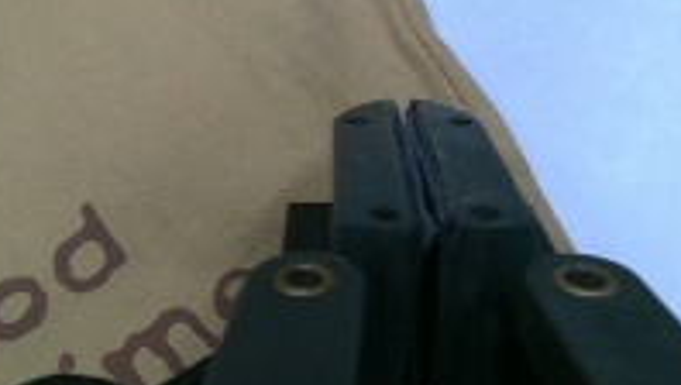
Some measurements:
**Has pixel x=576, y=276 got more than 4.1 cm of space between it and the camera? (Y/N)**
Y

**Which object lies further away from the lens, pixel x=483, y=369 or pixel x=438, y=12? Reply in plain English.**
Comparing how far pixel x=483, y=369 and pixel x=438, y=12 are from the camera, the farther is pixel x=438, y=12.

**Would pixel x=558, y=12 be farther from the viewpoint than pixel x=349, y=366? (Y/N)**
Y

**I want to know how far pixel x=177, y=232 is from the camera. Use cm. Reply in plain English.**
The distance from the camera to pixel x=177, y=232 is 10.1 cm.

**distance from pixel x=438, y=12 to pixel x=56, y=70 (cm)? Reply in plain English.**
Pixel x=438, y=12 and pixel x=56, y=70 sit about 6.2 cm from each other.

